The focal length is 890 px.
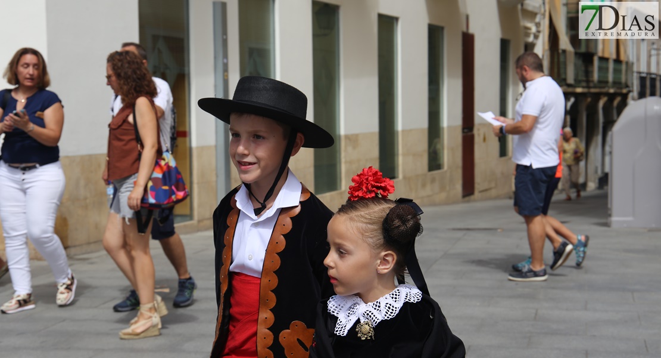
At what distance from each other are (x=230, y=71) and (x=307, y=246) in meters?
9.18

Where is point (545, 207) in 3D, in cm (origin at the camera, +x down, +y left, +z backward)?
(24, -180, -746)

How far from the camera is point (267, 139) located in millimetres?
2877

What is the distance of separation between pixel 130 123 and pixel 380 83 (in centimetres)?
1153

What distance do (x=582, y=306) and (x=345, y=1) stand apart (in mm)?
9599

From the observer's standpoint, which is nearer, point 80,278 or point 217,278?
point 217,278

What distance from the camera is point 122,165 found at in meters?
5.64

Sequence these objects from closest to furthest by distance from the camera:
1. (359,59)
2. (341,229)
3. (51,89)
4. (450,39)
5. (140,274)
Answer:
(341,229), (140,274), (51,89), (359,59), (450,39)

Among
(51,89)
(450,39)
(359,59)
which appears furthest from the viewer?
(450,39)

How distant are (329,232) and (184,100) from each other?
8.85 meters

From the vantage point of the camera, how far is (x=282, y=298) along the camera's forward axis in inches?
112

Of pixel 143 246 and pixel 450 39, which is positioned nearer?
pixel 143 246

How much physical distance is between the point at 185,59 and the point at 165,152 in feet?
18.7

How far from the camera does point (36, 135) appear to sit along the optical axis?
20.1 ft

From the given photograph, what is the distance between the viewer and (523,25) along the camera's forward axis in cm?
2669

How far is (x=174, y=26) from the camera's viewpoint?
1099cm

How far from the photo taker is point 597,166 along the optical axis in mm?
39062

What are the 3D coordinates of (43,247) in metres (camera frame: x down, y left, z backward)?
(0.48, 2.01, -6.27)

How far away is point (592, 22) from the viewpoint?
31703 mm

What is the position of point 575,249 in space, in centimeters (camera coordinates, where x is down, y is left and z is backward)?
(63, -220, -802)

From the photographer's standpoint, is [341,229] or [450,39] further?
[450,39]

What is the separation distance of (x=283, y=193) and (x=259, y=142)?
0.63 ft

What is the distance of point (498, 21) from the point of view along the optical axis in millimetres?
24234
